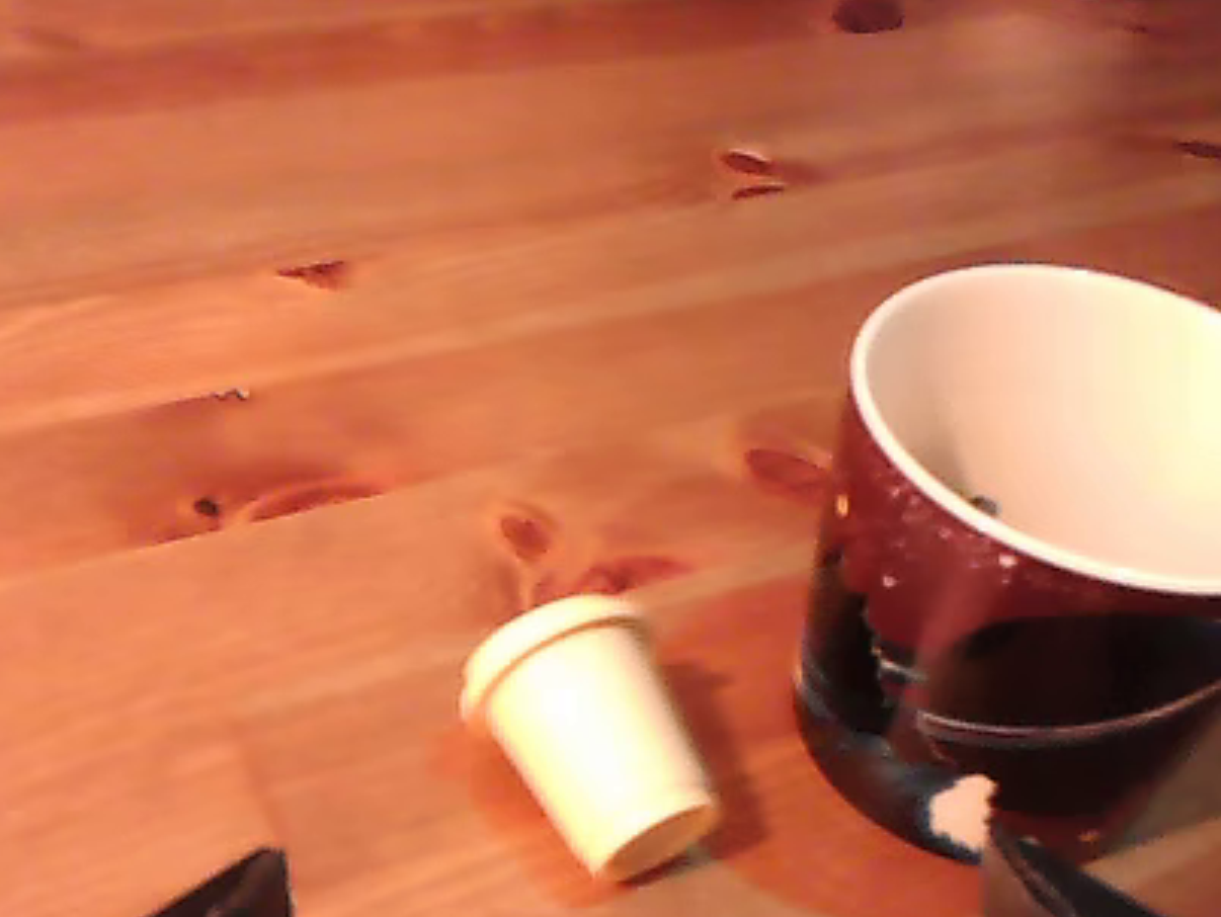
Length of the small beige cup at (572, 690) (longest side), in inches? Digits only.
1.9

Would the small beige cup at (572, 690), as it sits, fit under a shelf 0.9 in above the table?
no

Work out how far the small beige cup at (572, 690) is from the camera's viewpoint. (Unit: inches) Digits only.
9.0

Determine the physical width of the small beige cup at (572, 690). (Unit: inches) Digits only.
1.1

